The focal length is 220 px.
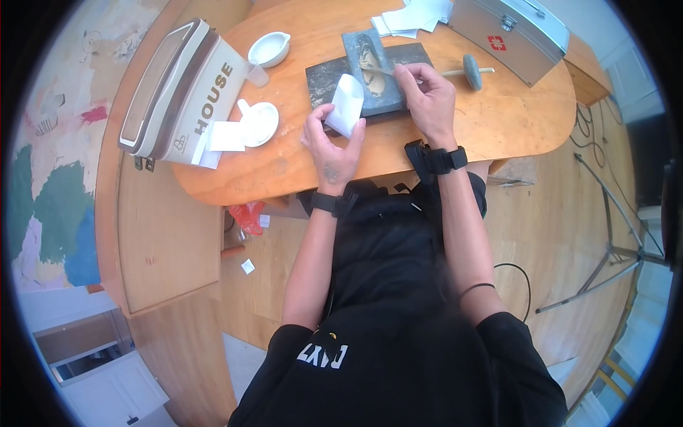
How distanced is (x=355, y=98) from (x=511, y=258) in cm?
111.6

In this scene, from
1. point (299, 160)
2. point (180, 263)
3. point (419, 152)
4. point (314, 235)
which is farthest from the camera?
point (180, 263)

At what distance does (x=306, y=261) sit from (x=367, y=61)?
1.114ft

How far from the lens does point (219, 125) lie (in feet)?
1.27

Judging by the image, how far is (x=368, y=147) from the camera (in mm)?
359

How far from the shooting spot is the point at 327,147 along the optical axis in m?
0.30

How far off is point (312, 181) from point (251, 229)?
62.6cm

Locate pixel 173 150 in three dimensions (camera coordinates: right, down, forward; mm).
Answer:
(-319, -121, 306)

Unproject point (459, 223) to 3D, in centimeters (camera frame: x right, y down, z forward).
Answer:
(16.2, 1.1, 28.1)

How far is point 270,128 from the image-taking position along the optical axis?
1.253 feet

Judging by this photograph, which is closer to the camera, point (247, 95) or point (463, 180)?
point (463, 180)

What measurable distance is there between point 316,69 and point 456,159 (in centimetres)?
29.1

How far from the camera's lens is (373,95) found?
273mm

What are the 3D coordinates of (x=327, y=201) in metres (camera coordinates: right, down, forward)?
(-0.025, -0.020, 0.324)

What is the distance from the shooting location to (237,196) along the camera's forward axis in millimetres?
417

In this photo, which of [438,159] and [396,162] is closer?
[438,159]

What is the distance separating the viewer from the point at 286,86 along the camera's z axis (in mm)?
393

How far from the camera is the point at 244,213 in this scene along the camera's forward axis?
2.891ft

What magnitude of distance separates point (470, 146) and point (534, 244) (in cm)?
101.0

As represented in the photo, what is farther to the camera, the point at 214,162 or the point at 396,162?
the point at 214,162

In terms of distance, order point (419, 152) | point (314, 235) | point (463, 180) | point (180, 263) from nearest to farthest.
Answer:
point (463, 180) → point (419, 152) → point (314, 235) → point (180, 263)

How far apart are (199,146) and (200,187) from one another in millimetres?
121

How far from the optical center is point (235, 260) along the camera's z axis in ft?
3.81
